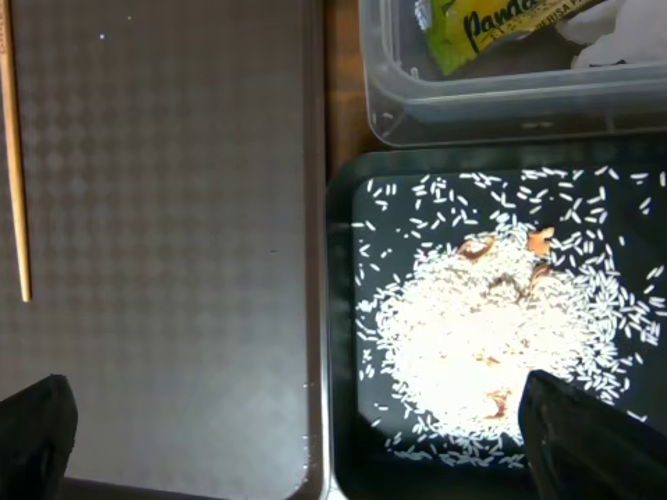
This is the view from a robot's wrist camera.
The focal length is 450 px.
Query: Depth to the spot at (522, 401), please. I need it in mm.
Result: 100 millimeters.
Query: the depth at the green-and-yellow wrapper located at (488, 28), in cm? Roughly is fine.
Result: 23 centimeters.
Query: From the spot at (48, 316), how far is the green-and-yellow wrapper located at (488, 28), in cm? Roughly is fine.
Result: 32 centimeters.
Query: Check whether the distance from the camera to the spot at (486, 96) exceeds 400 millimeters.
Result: No.
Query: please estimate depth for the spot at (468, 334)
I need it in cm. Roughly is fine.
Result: 26 centimeters.
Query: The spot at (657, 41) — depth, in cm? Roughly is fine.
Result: 20 centimeters.
